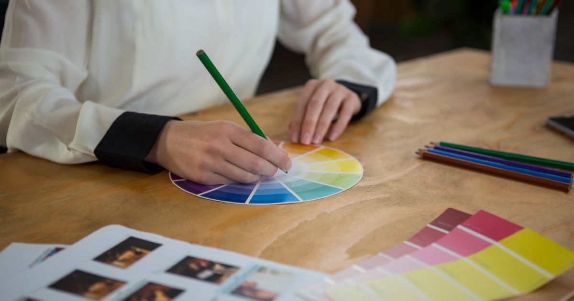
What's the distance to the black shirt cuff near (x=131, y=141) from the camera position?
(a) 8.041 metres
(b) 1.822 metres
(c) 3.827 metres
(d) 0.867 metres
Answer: d
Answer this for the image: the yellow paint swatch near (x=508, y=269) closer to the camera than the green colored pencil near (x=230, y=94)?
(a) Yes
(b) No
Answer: a
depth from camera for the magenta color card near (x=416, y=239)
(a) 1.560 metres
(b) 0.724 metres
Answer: b
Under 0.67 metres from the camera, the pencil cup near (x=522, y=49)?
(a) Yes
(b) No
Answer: b
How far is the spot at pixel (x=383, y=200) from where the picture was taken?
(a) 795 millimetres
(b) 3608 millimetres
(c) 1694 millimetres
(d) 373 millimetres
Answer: a
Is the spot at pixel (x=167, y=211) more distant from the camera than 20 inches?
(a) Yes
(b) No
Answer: a
